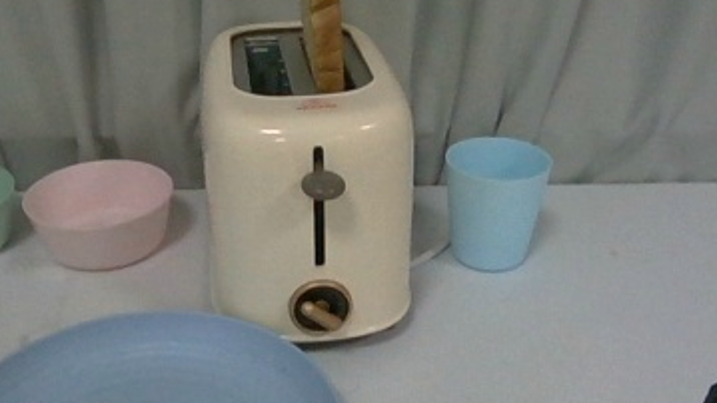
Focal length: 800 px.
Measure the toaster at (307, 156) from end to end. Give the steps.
Actual span: about 19.5 cm
Edges: (307, 56), (307, 340)
Apparent span = 340 - 56 = 284 px
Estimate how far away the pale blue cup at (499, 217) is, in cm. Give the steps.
Actual span: about 10.2 cm
Edges: (499, 138), (499, 270)
Apparent span = 270 - 138 = 132 px
Distance = focal length * actual span / apparent span = 800 * 10.2 / 132 = 61.8 cm
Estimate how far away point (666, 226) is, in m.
0.65
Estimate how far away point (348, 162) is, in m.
0.46
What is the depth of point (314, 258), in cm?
47.9
